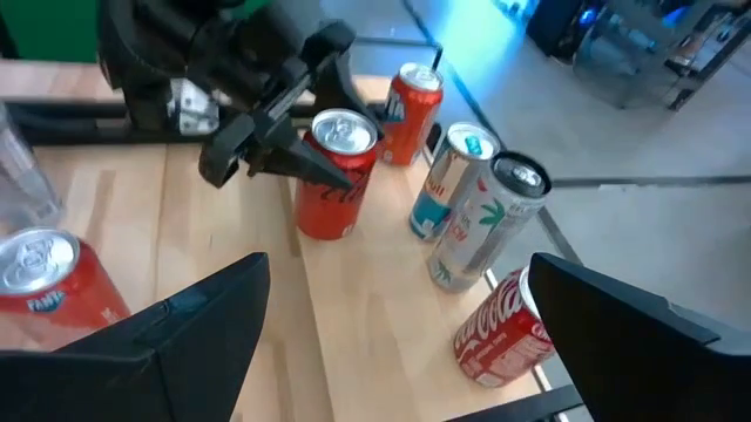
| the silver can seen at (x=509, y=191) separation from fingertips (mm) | 213 |
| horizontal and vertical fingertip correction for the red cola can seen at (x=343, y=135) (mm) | left 35, up 0 |
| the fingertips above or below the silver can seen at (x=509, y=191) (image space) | below |
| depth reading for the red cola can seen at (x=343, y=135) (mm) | 317 |
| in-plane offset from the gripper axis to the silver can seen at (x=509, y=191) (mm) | right 96, down 37 |
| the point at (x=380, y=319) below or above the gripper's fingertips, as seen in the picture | below |
